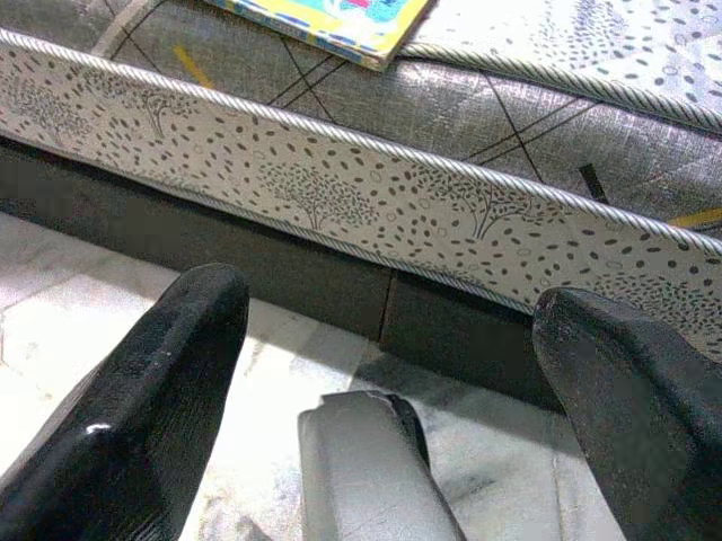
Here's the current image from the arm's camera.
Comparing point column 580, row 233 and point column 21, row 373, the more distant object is point column 21, row 373.
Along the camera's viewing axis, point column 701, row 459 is 5.7 cm out.
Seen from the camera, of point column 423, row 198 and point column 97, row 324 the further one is point column 97, row 324.
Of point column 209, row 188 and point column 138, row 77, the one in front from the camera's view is point column 138, row 77.
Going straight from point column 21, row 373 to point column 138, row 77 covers 44.6 cm.
